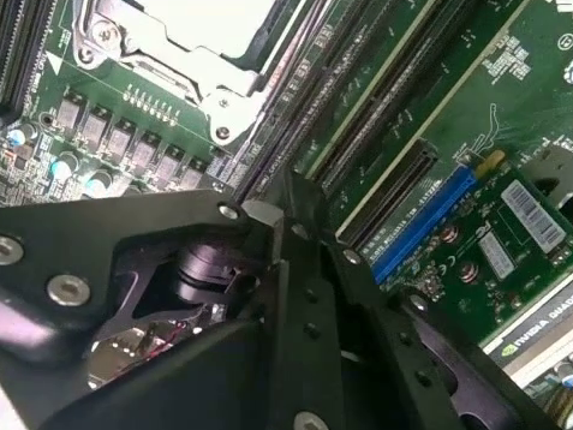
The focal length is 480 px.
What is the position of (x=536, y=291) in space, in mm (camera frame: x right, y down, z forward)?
(65, 20, 127)

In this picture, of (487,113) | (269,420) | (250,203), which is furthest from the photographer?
(487,113)

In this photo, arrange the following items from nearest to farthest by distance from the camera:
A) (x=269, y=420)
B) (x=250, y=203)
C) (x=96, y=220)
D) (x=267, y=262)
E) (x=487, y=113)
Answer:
(x=269, y=420) < (x=96, y=220) < (x=267, y=262) < (x=250, y=203) < (x=487, y=113)

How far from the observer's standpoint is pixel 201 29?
15.7 centimetres

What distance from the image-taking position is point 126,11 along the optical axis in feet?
0.508

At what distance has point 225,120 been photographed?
176 millimetres

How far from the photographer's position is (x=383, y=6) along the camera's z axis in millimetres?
156

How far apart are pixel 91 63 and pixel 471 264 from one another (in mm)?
147

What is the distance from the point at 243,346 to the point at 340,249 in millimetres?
58

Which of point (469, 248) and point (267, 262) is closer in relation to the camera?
point (267, 262)

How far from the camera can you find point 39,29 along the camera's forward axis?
16.4cm

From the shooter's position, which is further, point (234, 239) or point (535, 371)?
point (535, 371)

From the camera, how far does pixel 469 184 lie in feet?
0.580

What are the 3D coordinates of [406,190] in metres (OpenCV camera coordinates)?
(0.047, -0.010, 0.188)

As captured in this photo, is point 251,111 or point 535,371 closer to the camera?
point 251,111

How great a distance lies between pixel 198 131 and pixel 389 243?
91 millimetres

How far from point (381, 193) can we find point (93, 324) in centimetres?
13.9

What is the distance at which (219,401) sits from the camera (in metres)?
0.071

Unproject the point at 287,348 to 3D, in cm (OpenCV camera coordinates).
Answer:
(0.0, 2.2, 7.9)

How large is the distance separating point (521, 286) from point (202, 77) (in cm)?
12.0

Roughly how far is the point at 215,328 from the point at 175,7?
113 mm

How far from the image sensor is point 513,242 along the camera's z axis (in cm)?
14.2

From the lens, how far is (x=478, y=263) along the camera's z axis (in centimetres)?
15.2
